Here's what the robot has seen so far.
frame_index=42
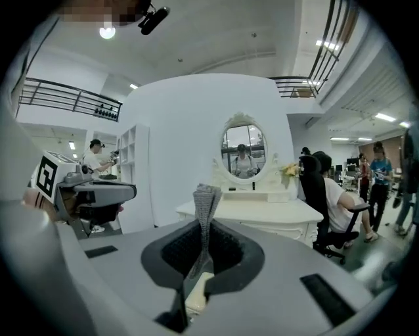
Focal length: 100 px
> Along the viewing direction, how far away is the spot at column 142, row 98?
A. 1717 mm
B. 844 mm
A.
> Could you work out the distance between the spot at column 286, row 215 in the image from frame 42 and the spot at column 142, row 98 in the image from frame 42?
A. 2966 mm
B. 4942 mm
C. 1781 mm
A.
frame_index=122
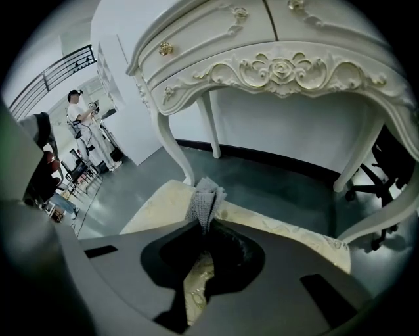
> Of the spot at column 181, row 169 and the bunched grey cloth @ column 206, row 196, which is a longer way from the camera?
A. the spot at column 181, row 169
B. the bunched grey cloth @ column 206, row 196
A.
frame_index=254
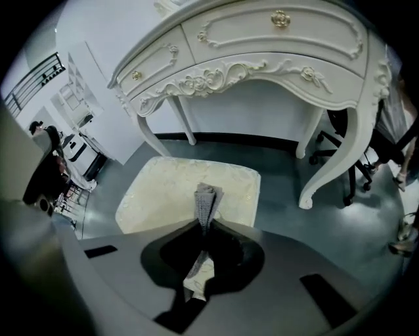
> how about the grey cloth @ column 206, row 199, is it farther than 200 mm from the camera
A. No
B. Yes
A.
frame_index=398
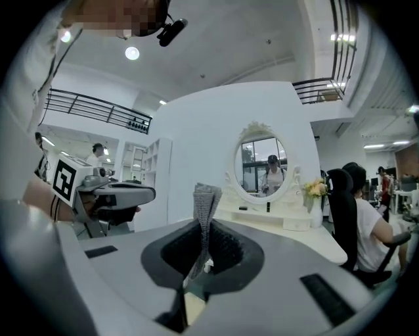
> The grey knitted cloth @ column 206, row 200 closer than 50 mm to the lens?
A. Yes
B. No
B.
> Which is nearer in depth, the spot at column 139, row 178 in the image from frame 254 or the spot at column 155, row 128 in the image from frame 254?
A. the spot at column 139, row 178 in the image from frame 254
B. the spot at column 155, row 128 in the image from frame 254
A.
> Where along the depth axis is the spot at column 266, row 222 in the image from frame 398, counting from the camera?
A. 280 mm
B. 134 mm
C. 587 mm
C.
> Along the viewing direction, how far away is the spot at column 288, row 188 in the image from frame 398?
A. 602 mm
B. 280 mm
A.
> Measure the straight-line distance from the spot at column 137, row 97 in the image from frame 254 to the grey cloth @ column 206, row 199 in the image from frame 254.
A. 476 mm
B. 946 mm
A.
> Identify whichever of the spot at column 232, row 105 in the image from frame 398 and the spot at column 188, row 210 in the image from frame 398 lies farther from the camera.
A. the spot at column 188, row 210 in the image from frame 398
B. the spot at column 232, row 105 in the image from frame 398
A.
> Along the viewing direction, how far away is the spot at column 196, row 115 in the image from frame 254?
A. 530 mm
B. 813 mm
B.
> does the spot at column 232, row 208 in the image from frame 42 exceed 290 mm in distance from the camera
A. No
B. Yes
B.
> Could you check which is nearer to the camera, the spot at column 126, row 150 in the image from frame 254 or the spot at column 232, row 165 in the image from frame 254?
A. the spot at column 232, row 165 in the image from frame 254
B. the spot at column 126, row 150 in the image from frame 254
A.
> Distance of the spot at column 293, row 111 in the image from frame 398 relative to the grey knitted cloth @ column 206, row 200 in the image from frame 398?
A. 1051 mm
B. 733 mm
A.
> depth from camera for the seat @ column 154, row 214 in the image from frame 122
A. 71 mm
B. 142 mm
B.
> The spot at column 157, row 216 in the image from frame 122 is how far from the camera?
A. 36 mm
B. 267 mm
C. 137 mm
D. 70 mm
C.
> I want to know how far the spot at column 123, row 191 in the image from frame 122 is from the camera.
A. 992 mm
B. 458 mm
A.
